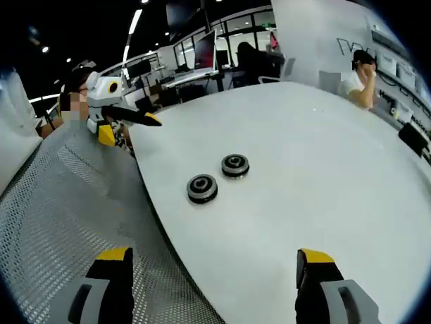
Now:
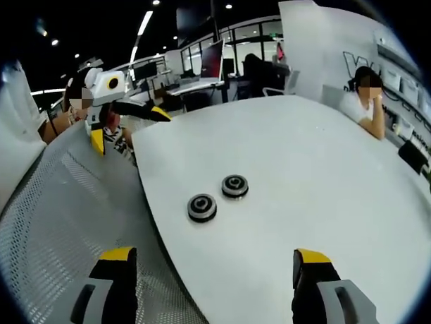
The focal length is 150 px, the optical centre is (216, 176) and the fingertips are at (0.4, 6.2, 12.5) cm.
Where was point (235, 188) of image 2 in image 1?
[235, 166]
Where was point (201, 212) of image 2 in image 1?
[201, 192]
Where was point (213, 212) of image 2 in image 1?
[214, 192]
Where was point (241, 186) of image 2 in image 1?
[241, 164]
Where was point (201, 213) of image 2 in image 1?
[201, 193]
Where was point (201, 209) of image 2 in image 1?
[200, 189]
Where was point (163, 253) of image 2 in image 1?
[166, 243]
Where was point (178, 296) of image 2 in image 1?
[184, 287]
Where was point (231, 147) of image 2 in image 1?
[229, 131]
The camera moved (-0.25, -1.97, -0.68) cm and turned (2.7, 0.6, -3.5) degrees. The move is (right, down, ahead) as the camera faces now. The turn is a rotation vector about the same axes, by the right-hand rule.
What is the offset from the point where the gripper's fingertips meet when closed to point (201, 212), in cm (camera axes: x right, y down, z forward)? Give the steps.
In image 1: (201, 192)
Lens distortion: small
Without the rotation = (201, 192) rotated by (-2.7, -0.6, 3.5) degrees = (198, 198)
Parallax in y = 198 - 212 = -14 px
Pixels from centre = 198 - 176 = 22 px
Depth = (focal length * move down - pixels from centre * move ahead) / parallax = (150 * (-1.97) - 22 * (-0.68)) / (-14) = (-295.5 - (-14.96)) / (-14) = -280.54 / (-14) = 20.0 cm
Right of the camera: about -2.0 cm
Down from the camera: about 5.0 cm
From the fingertips = (right, down, depth) - fingertips = (-2.0, 5.0, 20.0) - (0.4, 6.2, 12.5) = (-2.4, -1.2, 7.5) cm
Between the fingers? no
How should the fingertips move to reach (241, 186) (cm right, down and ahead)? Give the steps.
In image 1: (241, 164)
Lens distortion: small
Without the rotation = (241, 164) rotated by (-2.7, -0.6, 3.5) degrees = (240, 173)
Parallax in y = 173 - 186 = -13 px
Pixels from centre = 173 - 176 = -3 px
Depth = (focal length * move down - pixels from centre * move ahead) / parallax = (150 * (-1.97) - (-3) * (-0.68)) / (-13) = (-295.5 - 2.04) / (-13) = -297.54 / (-13) = 22.9 cm
Right of the camera = (x - centre x) * depth / focal length = (241 - 216) * 22.9 / 150 = 3.8 cm
Down from the camera = (y - centre y) * depth / focal length = (186 - 176) * 22.9 / 150 = 1.5 cm
From the fingertips = (right, down, depth) - fingertips = (3.8, 1.5, 22.9) - (0.4, 6.2, 12.5) = (3.4, -4.7, 10.4) cm
Between the fingers? no
